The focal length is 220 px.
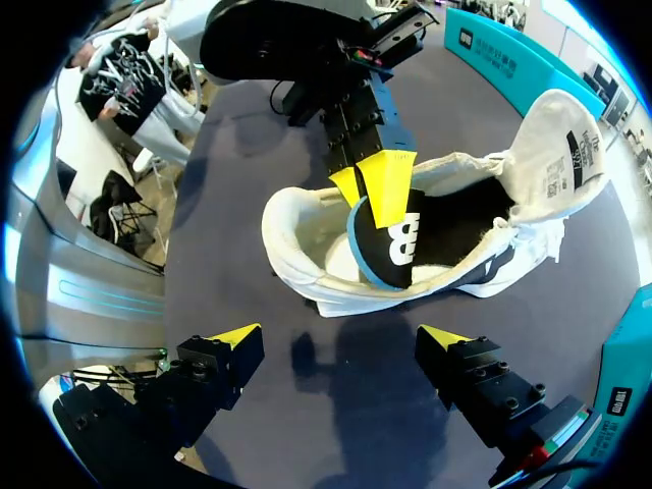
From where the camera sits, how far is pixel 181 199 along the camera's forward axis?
0.28 meters

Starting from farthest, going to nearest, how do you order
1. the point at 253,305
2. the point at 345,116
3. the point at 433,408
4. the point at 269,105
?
the point at 269,105 → the point at 253,305 → the point at 433,408 → the point at 345,116

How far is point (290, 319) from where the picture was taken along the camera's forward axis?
0.20 metres

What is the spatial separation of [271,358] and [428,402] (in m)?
0.16

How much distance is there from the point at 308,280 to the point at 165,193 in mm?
2155

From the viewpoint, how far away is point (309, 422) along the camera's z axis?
0.534 ft

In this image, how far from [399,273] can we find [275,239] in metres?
0.07

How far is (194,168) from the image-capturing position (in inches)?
11.66

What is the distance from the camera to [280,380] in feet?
0.59

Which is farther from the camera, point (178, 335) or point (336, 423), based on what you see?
point (178, 335)

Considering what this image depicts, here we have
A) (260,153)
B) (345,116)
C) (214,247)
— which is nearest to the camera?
(345,116)

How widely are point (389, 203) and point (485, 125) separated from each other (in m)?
0.29

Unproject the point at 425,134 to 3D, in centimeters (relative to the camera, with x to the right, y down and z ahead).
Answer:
(11.2, -15.3, 23.8)

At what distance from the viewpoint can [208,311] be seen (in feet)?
0.70

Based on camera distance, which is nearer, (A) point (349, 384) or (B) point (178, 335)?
(A) point (349, 384)

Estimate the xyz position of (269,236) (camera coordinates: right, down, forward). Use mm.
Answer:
(-33, -6, 96)

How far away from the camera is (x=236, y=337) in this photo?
0.08 m

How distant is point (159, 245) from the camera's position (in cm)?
127.1

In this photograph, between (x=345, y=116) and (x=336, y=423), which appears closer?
(x=345, y=116)

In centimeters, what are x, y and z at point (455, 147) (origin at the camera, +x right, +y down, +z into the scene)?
(15.0, -13.4, 22.6)

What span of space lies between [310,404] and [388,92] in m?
0.26

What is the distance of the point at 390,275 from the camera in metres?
0.11

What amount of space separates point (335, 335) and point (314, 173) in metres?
0.18
